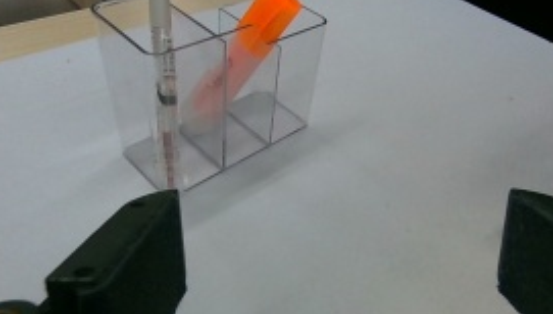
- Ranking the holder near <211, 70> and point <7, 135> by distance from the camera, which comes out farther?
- Point <7, 135> is the more distant one.
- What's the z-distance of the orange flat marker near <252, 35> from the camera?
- About 24.5 cm.
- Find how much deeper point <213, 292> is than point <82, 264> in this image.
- Point <213, 292> is 16.9 cm farther back.
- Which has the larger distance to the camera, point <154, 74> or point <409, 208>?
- Point <409, 208> is more distant.
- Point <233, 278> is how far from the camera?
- 24.4 cm from the camera.
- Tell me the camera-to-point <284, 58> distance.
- It's 27.5 cm away.
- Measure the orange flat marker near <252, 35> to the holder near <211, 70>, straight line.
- approx 3.0 cm
